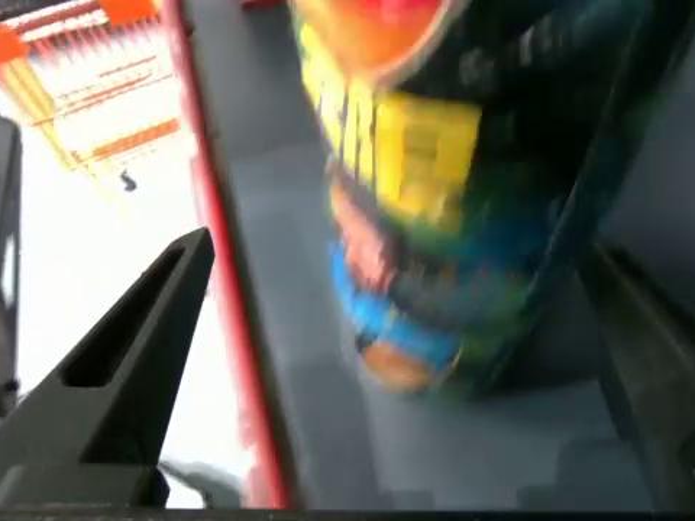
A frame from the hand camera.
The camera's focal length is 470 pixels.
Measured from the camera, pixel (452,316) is 12cm away.
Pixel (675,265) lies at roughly 21cm from the camera.
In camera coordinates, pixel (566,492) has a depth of 16cm.
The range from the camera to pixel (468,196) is 8cm.
